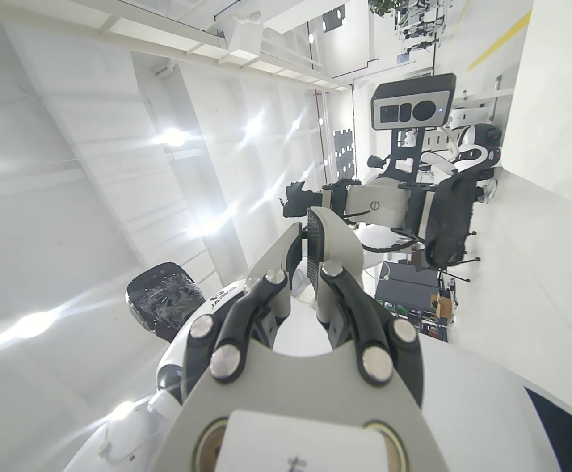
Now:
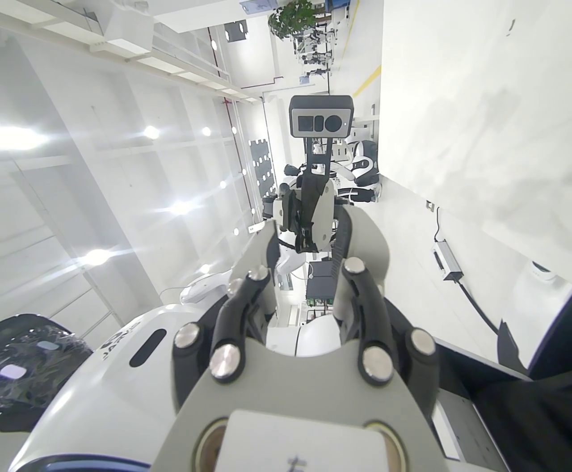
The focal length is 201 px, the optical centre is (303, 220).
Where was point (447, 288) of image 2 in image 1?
out of view
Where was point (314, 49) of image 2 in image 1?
[421, 19]
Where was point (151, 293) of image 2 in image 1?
[242, 262]
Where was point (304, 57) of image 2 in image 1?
[406, 31]
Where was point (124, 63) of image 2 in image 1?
[239, 70]
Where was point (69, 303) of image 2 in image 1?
[193, 258]
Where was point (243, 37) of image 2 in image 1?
[339, 24]
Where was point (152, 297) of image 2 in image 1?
[242, 265]
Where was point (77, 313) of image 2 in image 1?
[196, 266]
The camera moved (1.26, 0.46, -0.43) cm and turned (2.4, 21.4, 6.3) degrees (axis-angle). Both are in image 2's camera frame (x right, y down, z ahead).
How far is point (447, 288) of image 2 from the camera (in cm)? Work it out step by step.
Same point in image 1: out of view, so can't triangulate
Depth ≈ 145.4 cm
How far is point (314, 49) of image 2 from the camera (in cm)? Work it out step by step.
Same point in image 1: (421, 19)
Lens distortion: small
With the camera's turn undone = (421, 19) rotated by (-2.4, -21.4, -6.3) degrees = (314, 49)
Disparity in x = 314 − 314 = 0 px, too small to triangulate
Depth ≈ 533.0 cm
